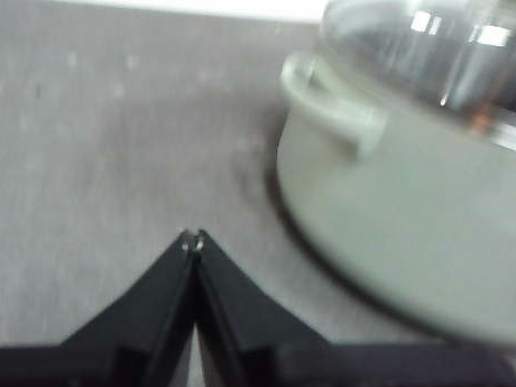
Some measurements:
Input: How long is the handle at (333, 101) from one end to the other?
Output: around 71 millimetres
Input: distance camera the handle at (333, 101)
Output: It's about 295 millimetres away.
